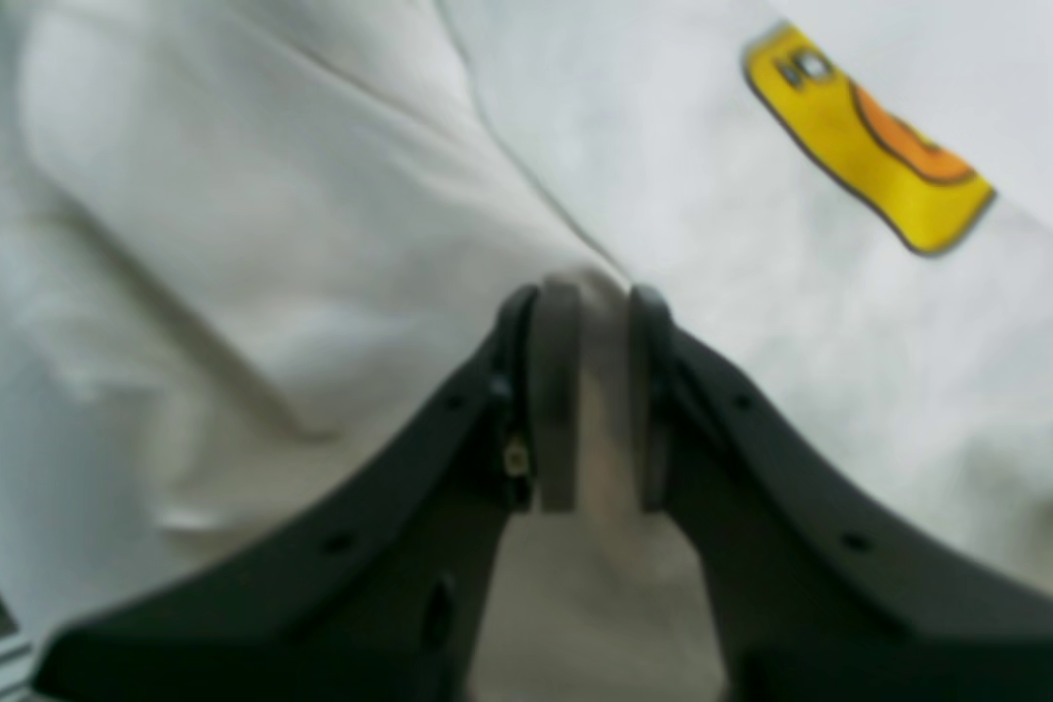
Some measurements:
Could you tell me the width of the yellow graphic? 2.4 centimetres
I'd like the real length of the yellow graphic, please. 7.9 centimetres
